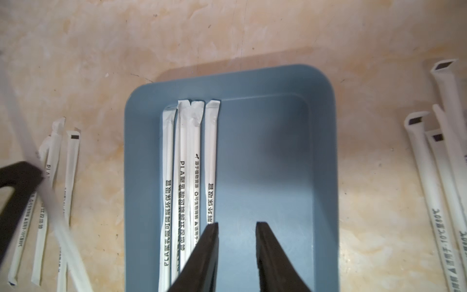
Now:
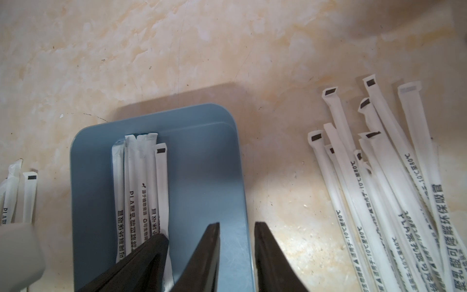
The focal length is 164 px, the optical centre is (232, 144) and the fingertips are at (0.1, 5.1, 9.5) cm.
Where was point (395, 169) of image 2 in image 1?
out of view
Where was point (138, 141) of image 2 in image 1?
[192, 108]
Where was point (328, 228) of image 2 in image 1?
[415, 227]
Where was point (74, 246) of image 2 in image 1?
[124, 210]
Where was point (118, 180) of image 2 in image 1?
[167, 147]
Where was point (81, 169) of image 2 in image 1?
[133, 132]
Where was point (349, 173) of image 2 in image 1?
[460, 166]
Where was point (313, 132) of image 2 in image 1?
[414, 114]
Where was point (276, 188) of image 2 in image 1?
[353, 176]
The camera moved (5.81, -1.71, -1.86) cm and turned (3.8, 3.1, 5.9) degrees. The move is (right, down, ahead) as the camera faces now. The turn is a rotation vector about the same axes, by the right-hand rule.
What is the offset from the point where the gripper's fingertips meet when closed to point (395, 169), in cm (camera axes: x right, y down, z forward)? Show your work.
Same point in image 1: out of view, so can't triangulate
Depth by eye ≈ 14.8 cm
Right of the camera ≈ 14.8 cm
Down from the camera ≈ 2.1 cm
From the fingertips = (right, down, depth) − fingertips = (14.8, 2.1, 14.8) − (0.1, 5.1, 9.5) = (14.7, -3.0, 5.3) cm
Between the fingers? no
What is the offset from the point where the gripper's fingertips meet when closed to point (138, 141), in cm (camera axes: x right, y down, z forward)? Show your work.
Same point in image 1: (192, 108)
Lens distortion: small
With the camera's turn undone = (192, 108) rotated by (-3.8, -3.1, -5.9) degrees = (180, 124)
Shift in x = 180 − 138 = 42 px
Pixels from centre = 180 − 232 = -52 px
Depth = (focal length × move right − pixels from centre × move ahead) / shift = (164 × 5.81 − (-52) × (-1.86)) / 42 = (952.84 − 96.72) / 42 = 856.12 / 42 = 20.4 cm
Right of the camera = (x − centre x) × depth / focal length = (138 − 232) × 20.4 / 164 = -11.7 cm
Down from the camera = (y − centre y) × depth / focal length = (141 − 144) × 20.4 / 164 = -0.4 cm
From the fingertips = (right, down, depth) − fingertips = (-11.7, -0.4, 20.4) − (0.1, 5.1, 9.5) = (-11.8, -5.5, 10.9) cm
Between the fingers? no
